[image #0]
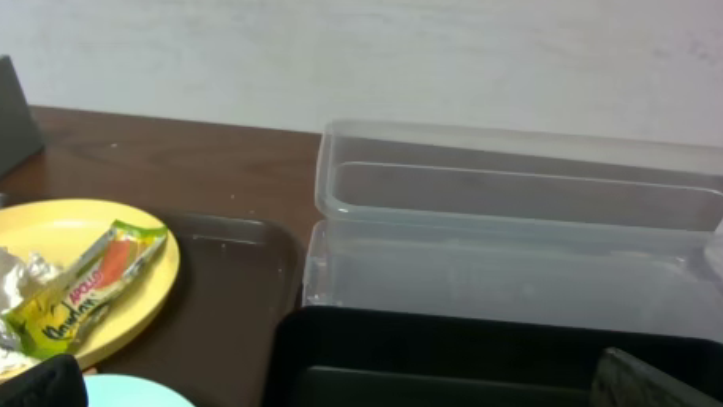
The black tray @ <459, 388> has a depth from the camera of 11.9 in.
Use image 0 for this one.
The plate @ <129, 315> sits 10.4 in from the gripper's fingertips.
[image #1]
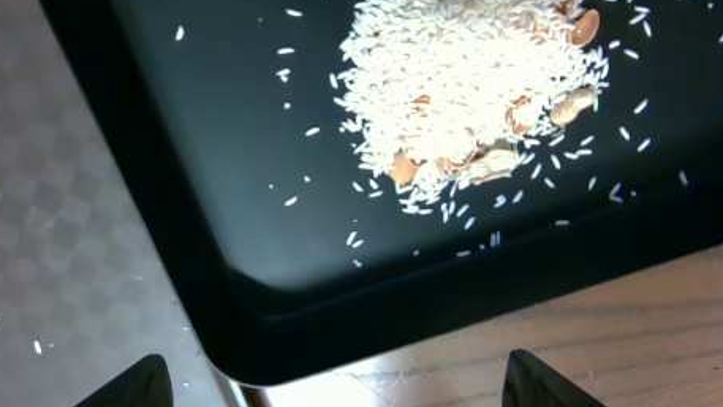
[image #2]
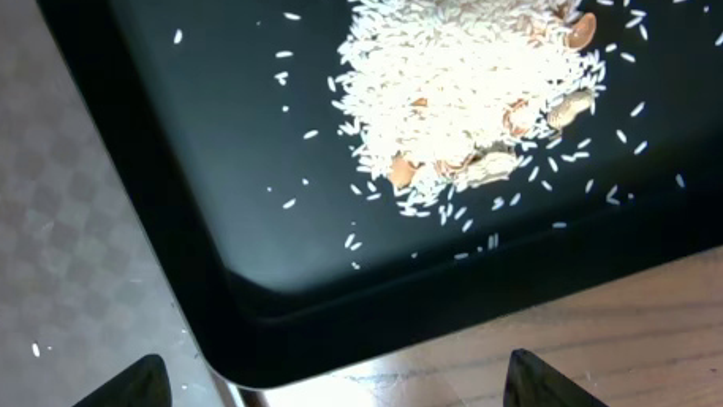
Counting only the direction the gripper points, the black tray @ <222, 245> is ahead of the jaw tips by 5.2 in.
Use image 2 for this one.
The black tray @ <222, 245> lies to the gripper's left.
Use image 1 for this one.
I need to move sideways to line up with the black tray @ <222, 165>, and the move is 1.8 in left.
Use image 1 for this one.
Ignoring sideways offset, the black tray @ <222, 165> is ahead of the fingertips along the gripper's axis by 5.4 in.
